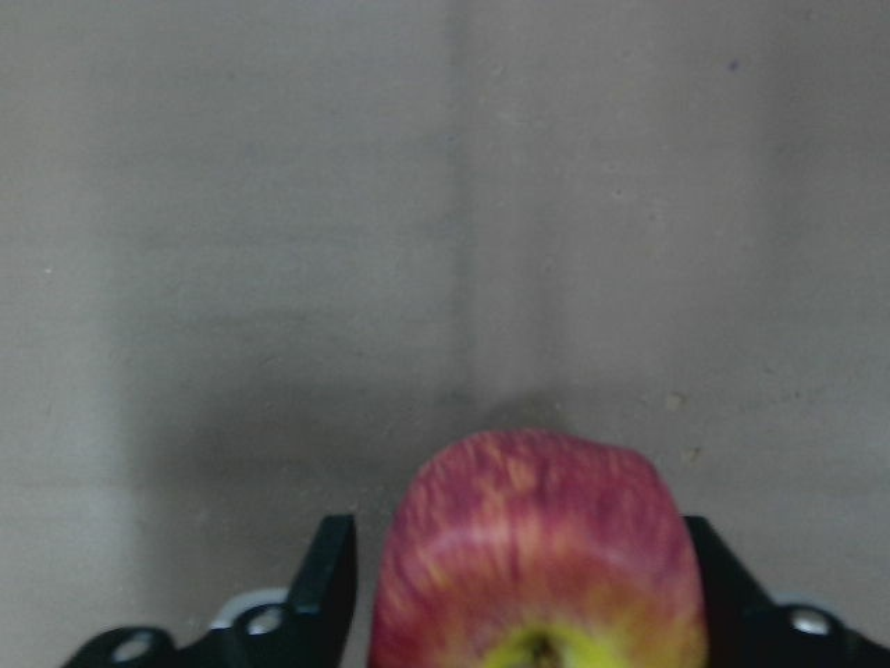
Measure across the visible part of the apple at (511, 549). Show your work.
True size ≈ 5.3 cm
Opposite edges: (384, 549), (693, 549)
Size in the image = 693 − 384 = 309 px
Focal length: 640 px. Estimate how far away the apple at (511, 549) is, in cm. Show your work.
Distance from the camera = focal length × true size ÷ size in the image = 640 × 5.3 ÷ 309 = 11.0 cm
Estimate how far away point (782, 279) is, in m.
0.15
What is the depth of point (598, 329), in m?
0.15
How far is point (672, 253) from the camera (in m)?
0.15
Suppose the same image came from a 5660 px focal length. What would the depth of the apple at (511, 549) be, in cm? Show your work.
Distance from the camera = focal length × true size ÷ size in the image = 5660 × 5.3 ÷ 309 = 97.1 cm
